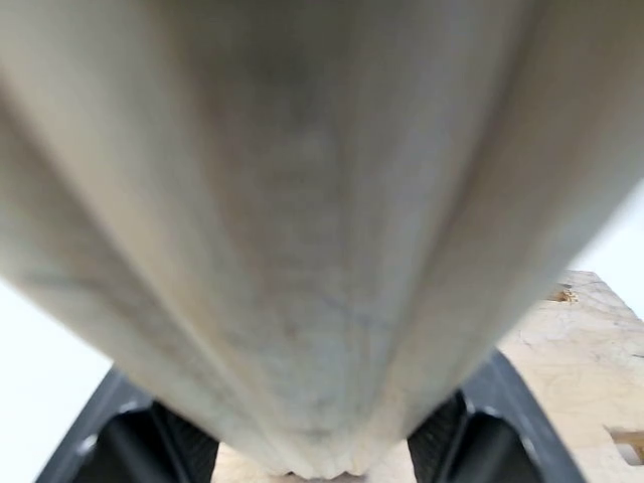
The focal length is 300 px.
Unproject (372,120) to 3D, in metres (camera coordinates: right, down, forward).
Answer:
(0.006, -0.016, 0.035)

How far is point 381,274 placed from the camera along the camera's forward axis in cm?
4.3

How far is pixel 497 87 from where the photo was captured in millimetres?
35

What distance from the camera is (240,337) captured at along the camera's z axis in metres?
0.049

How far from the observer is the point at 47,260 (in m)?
0.042

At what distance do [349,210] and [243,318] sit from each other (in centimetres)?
2.4

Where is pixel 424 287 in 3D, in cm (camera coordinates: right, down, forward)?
(1.5, 0.5, 4.5)

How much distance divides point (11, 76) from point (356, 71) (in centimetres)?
3.9

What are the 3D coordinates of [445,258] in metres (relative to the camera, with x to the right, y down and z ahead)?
(0.018, 0.000, 0.043)

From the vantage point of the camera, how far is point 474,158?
0.037 meters

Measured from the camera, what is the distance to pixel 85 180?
38 millimetres

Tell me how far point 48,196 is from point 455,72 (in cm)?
5.1

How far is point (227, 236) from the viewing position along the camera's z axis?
0.040 meters

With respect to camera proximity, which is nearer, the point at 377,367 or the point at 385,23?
the point at 385,23

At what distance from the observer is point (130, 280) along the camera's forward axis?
4.4cm

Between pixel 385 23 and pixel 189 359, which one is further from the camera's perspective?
pixel 189 359

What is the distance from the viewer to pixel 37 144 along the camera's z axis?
0.119ft

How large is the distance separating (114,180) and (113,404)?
3.8 cm

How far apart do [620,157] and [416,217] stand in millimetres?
27
